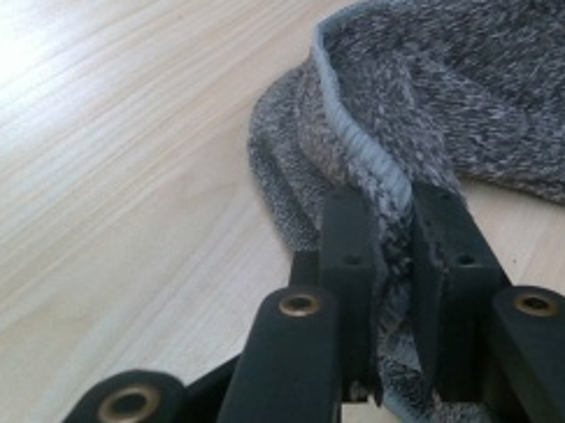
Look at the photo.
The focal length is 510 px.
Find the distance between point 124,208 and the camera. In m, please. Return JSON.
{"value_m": 0.229}

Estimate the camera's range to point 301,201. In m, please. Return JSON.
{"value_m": 0.210}

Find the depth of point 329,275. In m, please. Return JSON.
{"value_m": 0.080}

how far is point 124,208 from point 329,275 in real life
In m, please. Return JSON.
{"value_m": 0.168}

